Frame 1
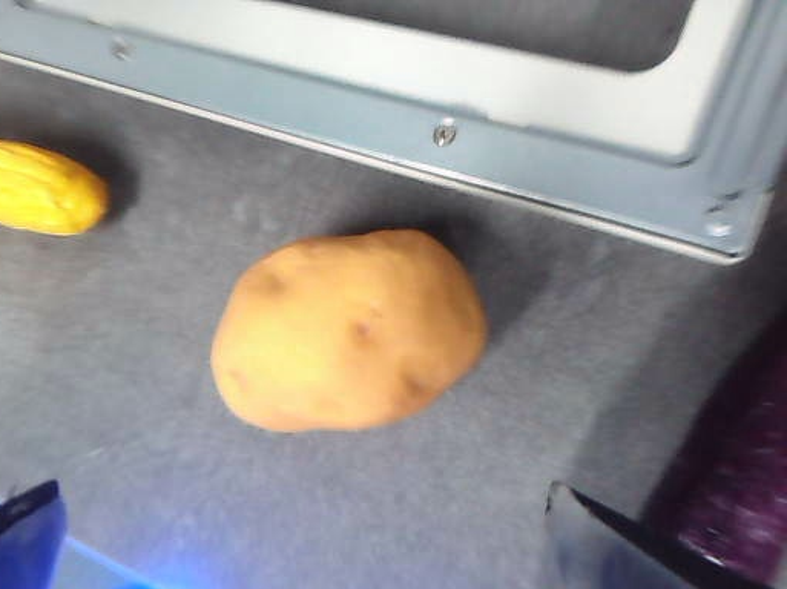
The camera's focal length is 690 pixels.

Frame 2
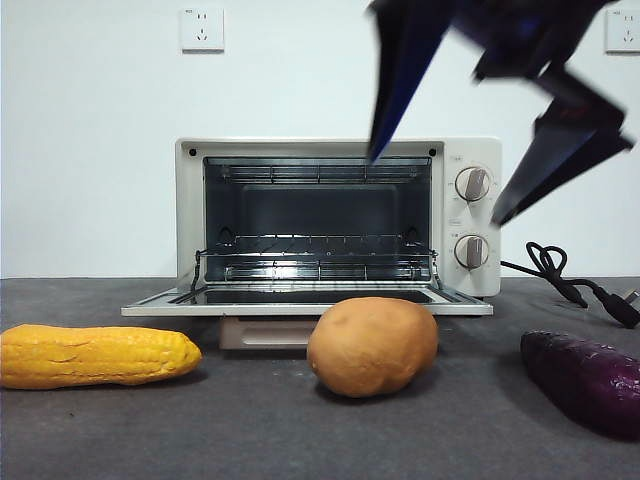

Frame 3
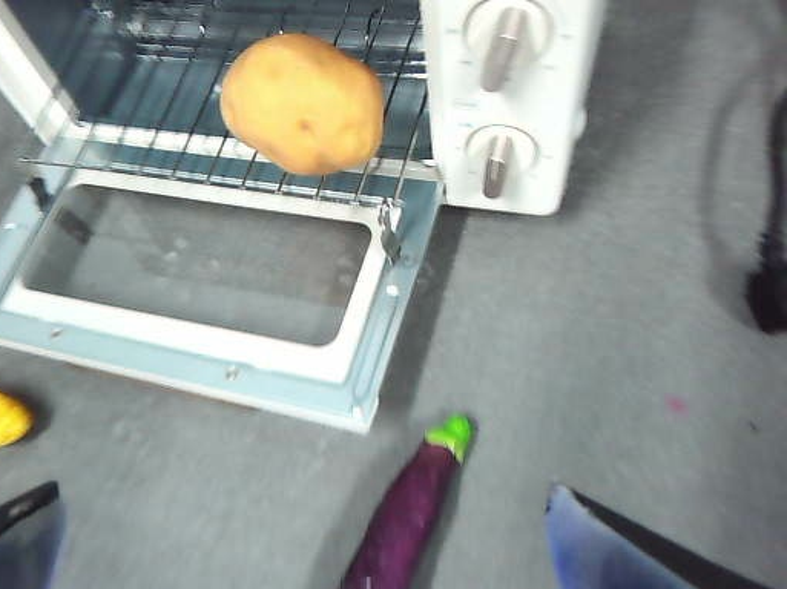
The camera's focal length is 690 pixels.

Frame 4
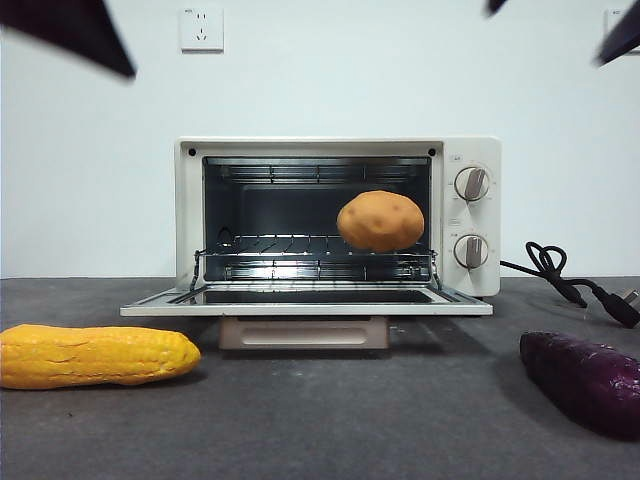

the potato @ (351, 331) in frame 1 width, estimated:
0.059 m
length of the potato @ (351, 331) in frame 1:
0.088 m
